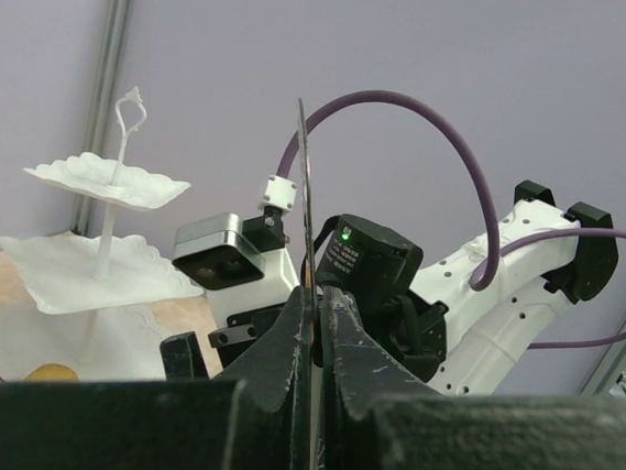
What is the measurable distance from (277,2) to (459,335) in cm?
63.4

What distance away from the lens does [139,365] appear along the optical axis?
669mm

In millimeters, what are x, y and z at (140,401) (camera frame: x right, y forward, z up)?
(-12, 34, -12)

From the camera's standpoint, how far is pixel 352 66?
774mm

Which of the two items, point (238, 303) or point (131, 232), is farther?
point (131, 232)

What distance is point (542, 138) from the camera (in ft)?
2.319

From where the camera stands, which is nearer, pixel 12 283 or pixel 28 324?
pixel 28 324

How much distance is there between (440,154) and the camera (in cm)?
75.9

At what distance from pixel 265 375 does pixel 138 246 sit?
2.224ft

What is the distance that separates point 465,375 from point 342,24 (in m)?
0.565

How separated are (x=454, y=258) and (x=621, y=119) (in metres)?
0.428

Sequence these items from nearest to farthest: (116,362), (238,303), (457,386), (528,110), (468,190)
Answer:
(238,303)
(457,386)
(116,362)
(528,110)
(468,190)

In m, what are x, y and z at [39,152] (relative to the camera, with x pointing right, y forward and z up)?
(-0.494, 0.856, 0.148)

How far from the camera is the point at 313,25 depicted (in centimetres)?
77.9

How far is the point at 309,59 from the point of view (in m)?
0.794

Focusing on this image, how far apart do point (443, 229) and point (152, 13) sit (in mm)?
651

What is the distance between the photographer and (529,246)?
1.429ft

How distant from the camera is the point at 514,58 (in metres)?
0.695

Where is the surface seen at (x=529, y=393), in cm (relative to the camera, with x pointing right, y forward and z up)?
(37.0, 80.0, -27.0)

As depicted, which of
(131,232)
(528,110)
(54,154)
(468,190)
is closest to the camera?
(528,110)

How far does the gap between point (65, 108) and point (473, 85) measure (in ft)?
2.345

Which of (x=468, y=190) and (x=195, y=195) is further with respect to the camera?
(x=195, y=195)

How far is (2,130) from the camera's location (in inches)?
30.32
